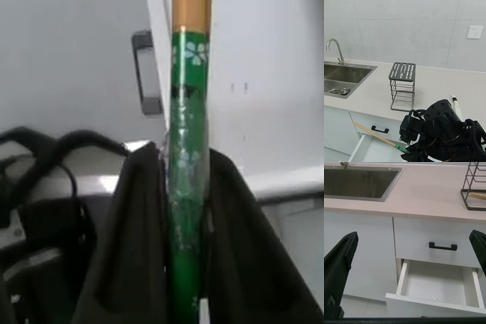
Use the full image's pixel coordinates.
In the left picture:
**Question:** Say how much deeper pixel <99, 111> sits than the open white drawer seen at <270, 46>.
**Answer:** Roughly 377 millimetres

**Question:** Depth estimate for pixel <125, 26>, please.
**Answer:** Roughly 1055 millimetres

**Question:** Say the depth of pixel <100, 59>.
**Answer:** Roughly 1047 millimetres

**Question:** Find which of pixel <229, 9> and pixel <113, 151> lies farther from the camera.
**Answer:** Pixel <113, 151>

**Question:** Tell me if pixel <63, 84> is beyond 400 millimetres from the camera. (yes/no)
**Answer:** Yes

